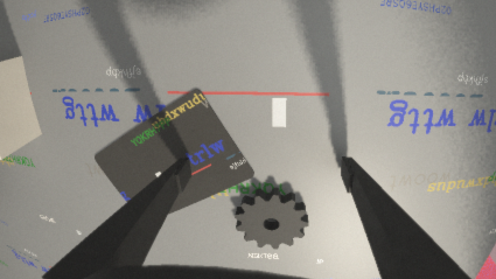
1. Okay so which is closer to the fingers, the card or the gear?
the gear
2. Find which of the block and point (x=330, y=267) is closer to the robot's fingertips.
point (x=330, y=267)
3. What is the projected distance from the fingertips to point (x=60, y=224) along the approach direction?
0.7cm
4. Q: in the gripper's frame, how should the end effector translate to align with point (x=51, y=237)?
left: 19.5cm and down: 8.9cm
